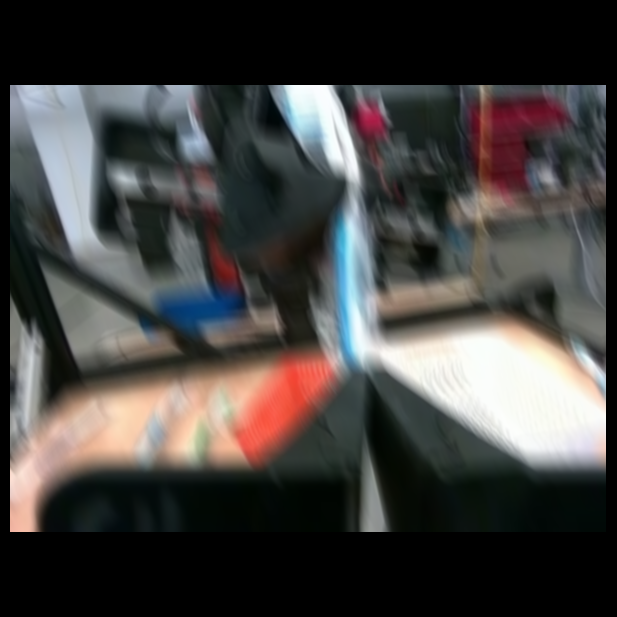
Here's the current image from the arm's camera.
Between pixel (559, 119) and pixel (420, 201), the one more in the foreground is pixel (420, 201).
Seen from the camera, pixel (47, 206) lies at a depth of 4.89 m.
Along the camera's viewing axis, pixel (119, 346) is 0.75 m out.
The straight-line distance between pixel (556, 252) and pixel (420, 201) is 4.25 m.
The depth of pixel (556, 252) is 3.75 m.
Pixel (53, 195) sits 4.86 m from the camera.
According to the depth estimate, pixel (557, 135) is 4.08 m from the camera.
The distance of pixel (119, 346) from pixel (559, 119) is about 4.84 m.
